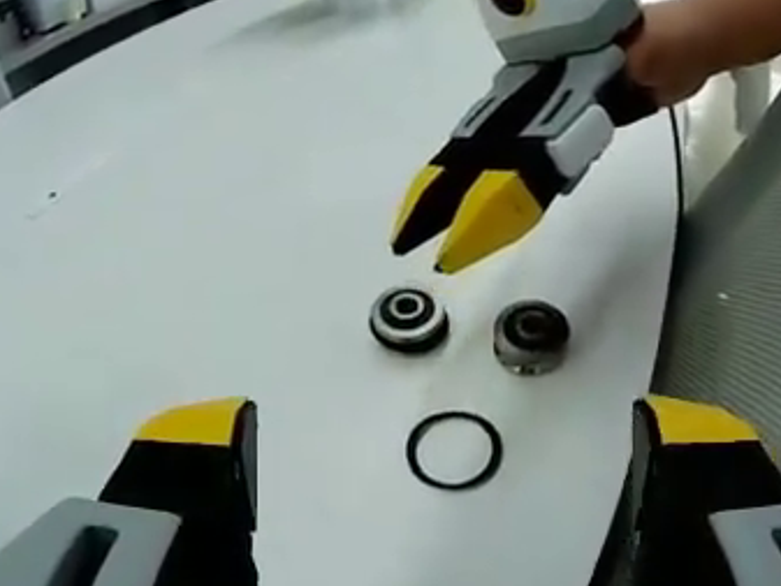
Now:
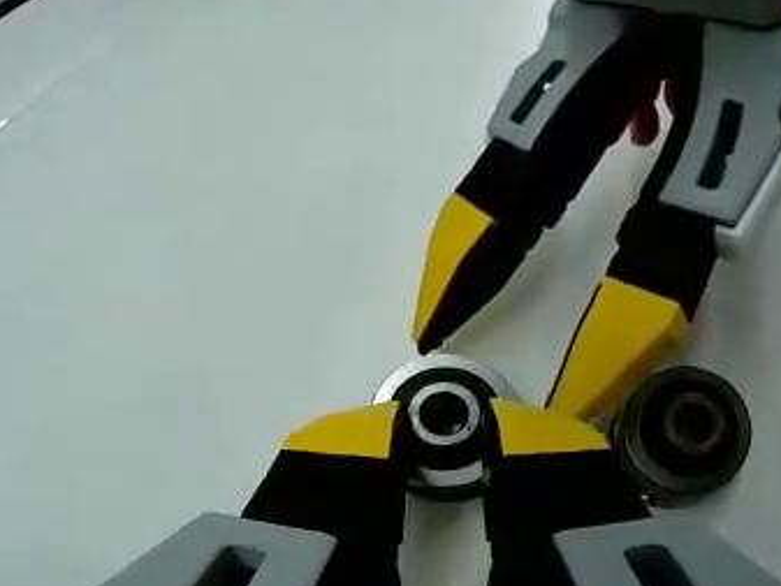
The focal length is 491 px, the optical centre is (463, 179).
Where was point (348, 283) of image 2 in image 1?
[371, 257]
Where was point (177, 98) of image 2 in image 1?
[264, 148]
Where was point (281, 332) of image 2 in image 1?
[332, 279]
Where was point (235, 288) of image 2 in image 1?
[307, 257]
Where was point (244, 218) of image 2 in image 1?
[314, 223]
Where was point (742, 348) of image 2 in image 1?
[590, 305]
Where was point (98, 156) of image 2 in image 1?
[210, 181]
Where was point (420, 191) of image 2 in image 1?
hidden
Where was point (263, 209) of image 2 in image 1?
[325, 218]
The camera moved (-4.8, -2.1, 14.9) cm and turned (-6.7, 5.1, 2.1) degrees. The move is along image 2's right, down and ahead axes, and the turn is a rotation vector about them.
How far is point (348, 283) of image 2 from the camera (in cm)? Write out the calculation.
Match in image 1: (371, 257)
Lens distortion: small
Without the rotation = (371, 257) rotated by (6.7, -5.1, -2.1) degrees = (328, 204)
Disparity in y = 204 - 283 = -79 px
Pixels from centre = 204 - 179 = 25 px
Depth = (focal length * move down - pixels from centre * move ahead) / disparity = (491 * (-2.1) - 25 * 14.9) / (-79) = (-1031.1 - 372.5) / (-79) = -1403.6 / (-79) = 17.8 cm
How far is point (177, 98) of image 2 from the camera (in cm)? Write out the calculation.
Match in image 1: (264, 148)
Lens distortion: too large to triangulate
Estimated depth ~ 28.9 cm
